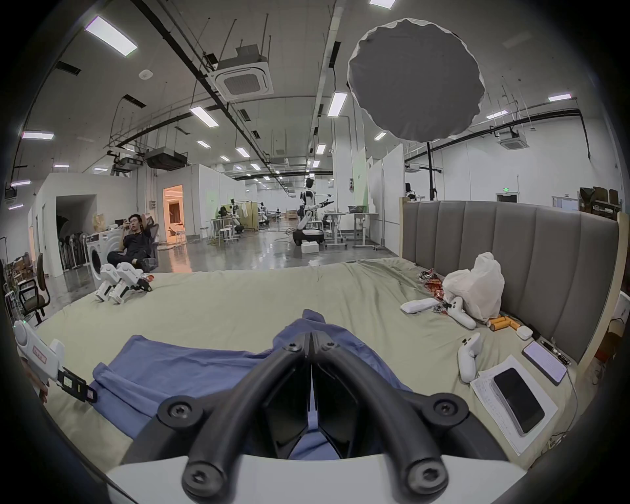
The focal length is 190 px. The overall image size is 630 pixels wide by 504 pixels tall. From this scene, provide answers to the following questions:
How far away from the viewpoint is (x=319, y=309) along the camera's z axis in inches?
22.92

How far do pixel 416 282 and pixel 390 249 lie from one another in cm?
263.7

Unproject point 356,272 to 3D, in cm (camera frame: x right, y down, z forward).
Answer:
(20.0, 9.8, 89.9)

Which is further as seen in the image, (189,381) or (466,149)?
(466,149)

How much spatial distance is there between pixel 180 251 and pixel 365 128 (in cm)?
735.9

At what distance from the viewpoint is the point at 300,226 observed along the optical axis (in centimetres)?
423.6

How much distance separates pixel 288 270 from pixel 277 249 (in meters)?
3.131

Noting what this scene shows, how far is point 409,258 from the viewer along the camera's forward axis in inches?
39.48

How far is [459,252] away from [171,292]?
1269 mm

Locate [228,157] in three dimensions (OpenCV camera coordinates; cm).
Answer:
(-359.9, -394.5, 658.5)

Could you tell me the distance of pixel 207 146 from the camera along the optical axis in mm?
5758

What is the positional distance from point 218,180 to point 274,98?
3.697 meters

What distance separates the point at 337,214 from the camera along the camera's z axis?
403.0 centimetres

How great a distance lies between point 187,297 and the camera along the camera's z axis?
65.7 centimetres

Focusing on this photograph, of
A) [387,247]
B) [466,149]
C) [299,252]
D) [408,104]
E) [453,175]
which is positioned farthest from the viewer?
[453,175]

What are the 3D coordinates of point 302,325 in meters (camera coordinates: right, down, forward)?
(-0.032, 0.178, 0.432)

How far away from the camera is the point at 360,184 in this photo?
3.931 metres

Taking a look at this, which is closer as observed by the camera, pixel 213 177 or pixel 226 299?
pixel 226 299

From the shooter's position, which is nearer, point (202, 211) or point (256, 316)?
point (256, 316)

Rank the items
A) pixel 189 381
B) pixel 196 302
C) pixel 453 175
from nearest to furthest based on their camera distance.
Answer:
1. pixel 189 381
2. pixel 196 302
3. pixel 453 175

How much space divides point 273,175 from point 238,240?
3064mm

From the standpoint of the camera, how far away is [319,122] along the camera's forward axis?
222.88 inches

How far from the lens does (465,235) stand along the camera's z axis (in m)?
0.574
